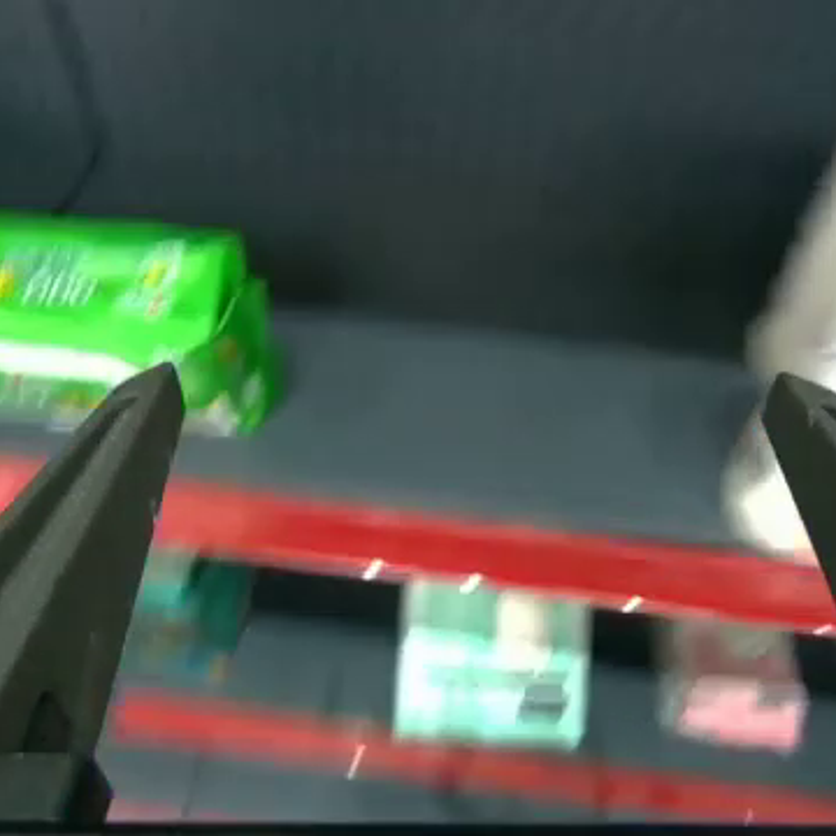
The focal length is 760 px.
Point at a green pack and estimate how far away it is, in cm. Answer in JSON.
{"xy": [29, 310], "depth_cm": 34.7}
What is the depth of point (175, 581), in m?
0.589
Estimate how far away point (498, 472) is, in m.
0.415
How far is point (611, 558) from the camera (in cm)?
39.5
